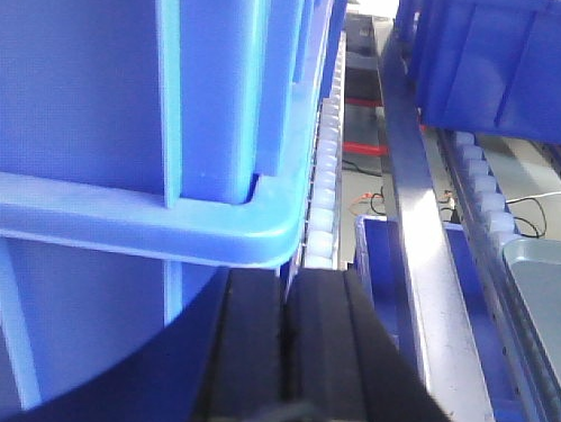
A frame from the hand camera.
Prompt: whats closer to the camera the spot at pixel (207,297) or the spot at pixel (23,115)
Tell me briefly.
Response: The spot at pixel (207,297), I think.

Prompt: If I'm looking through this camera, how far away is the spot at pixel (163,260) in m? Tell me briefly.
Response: 0.214 meters.

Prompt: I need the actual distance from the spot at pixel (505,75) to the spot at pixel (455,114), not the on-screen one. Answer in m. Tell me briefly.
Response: About 0.067 meters apart.

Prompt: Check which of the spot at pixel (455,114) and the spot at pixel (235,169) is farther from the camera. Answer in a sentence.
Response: The spot at pixel (455,114) is deeper.

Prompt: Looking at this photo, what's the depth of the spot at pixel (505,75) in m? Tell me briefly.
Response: Around 0.624 meters.

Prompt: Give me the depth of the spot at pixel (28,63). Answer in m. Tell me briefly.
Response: About 0.187 meters from the camera.

